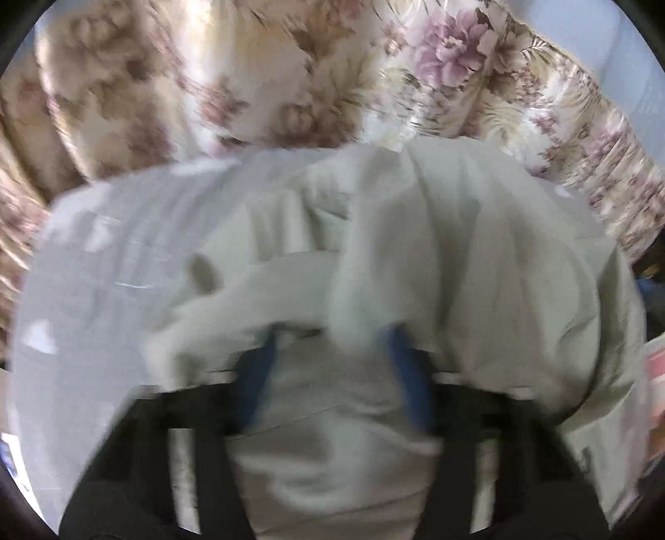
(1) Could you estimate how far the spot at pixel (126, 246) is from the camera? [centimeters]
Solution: 18.3 cm
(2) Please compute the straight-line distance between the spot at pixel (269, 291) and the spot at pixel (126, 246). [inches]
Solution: 7.1 in
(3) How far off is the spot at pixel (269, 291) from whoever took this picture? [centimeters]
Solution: 11.4 cm
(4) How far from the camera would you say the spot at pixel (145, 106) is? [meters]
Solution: 0.232 m
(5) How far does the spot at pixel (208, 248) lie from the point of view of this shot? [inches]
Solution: 7.4 in
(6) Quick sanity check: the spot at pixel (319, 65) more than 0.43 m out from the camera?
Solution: nope
